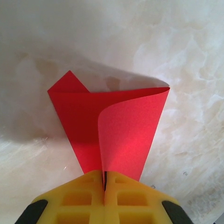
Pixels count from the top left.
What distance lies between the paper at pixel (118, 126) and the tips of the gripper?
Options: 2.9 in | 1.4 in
1.4 in
